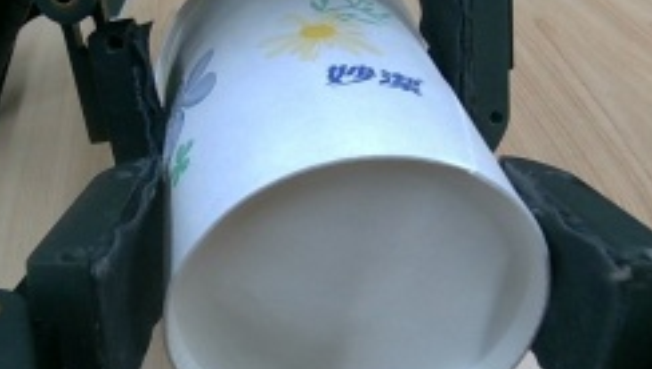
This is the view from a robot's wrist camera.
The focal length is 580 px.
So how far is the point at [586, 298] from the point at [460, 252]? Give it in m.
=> Roughly 0.016 m.
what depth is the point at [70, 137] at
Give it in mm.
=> Roughly 337 mm.
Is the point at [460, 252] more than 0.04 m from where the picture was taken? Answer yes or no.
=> Yes.
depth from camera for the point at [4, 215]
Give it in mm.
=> Roughly 299 mm.
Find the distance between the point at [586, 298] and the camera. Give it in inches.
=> Roughly 3.0 in.
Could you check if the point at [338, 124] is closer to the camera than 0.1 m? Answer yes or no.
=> Yes.
